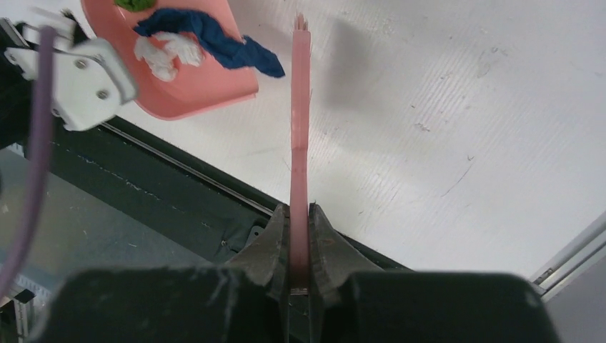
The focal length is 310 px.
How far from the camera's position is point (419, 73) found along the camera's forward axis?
305 millimetres

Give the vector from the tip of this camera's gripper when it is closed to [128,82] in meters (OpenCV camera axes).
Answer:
(-0.114, -0.078, 0.053)

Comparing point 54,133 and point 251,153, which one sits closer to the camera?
point 251,153

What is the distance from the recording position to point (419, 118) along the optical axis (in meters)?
0.32

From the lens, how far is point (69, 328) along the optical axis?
0.03 metres

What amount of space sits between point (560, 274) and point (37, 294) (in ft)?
3.17

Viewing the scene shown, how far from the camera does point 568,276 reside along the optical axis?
0.35 m

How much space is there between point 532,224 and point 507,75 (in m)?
0.17

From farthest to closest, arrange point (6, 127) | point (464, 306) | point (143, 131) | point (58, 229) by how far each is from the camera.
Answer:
point (58, 229) > point (143, 131) > point (6, 127) > point (464, 306)

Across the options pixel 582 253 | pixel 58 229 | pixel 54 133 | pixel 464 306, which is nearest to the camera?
pixel 464 306

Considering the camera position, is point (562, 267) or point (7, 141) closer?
point (7, 141)

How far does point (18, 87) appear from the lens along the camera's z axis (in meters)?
0.22

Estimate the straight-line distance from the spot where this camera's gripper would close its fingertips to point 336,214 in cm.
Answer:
25.1

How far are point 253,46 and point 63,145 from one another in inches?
16.01

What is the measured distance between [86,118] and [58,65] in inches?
1.31

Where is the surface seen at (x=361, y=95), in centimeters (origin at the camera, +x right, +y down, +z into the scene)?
(6.2, -8.4, 32.8)

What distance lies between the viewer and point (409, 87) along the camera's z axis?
12.31 inches

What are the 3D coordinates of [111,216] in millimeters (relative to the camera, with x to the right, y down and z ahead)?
(-323, 72, 516)

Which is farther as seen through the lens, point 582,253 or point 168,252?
point 168,252

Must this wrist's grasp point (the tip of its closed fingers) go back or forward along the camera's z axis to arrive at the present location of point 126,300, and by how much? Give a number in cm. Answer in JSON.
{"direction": "back", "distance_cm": 11.7}

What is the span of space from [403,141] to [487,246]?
0.16 m

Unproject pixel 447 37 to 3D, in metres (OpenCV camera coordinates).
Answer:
(0.135, -0.128, 0.286)

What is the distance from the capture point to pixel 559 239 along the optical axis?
13.07 inches

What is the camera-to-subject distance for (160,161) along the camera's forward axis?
445 mm

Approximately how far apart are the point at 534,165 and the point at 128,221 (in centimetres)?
56.6

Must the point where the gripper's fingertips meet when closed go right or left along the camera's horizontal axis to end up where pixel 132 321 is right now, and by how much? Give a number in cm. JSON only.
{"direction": "left", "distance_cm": 1.6}

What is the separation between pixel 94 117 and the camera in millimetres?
198
